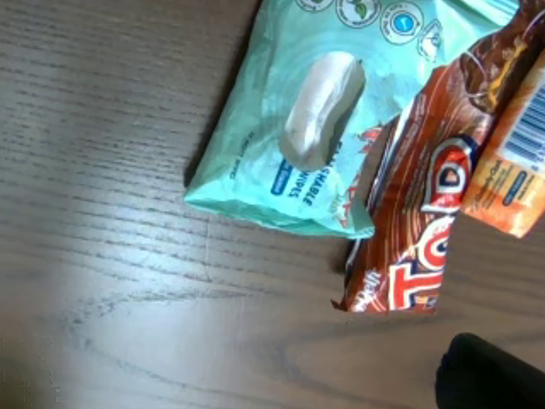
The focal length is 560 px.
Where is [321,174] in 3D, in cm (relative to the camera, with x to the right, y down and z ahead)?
(1.7, -1.1, 20.7)

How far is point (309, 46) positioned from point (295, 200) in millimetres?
58

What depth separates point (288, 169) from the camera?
8.23 inches

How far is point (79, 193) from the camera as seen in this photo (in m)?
0.239

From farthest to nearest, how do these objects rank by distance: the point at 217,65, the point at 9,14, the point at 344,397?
the point at 344,397
the point at 217,65
the point at 9,14

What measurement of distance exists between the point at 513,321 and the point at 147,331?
0.198 m

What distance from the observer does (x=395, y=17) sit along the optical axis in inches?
7.28

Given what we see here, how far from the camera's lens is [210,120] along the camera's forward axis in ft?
0.762

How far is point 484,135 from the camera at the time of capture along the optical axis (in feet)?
0.762

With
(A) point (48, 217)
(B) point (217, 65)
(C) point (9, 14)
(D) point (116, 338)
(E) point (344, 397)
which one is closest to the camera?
(C) point (9, 14)

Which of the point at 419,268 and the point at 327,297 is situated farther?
the point at 327,297

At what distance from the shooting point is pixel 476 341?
97 mm

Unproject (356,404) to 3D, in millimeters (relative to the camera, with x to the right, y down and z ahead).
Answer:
(48, 118, 348)

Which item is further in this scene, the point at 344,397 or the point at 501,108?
the point at 344,397

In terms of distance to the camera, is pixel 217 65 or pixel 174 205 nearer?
pixel 217 65

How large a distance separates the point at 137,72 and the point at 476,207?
146 mm

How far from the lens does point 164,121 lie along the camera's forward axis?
9.00 inches

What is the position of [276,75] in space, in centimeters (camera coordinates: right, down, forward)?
(0.1, -4.6, 19.8)

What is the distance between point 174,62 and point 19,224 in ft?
0.345

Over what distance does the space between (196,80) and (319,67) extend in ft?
0.181

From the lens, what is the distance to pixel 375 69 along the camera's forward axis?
0.627 feet

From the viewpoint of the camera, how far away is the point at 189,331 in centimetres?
29.5

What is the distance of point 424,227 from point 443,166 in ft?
0.088
